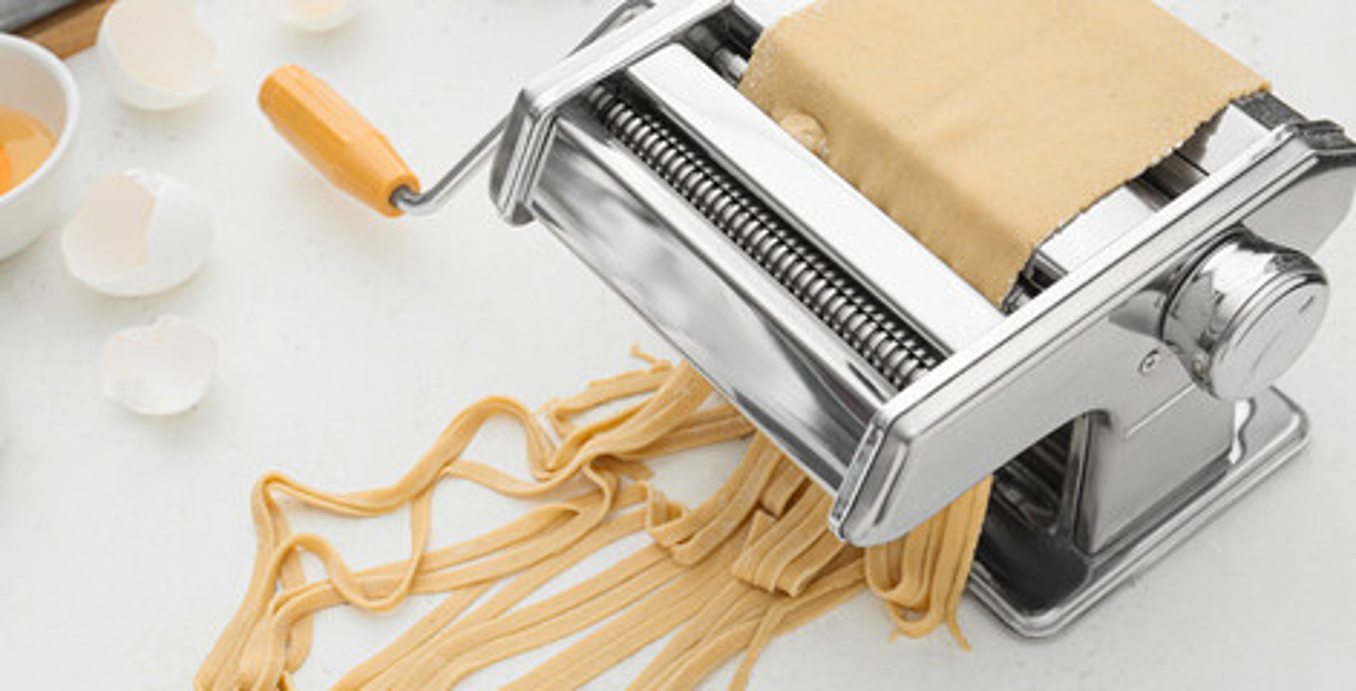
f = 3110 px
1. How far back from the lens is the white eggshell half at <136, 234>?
97.5 centimetres
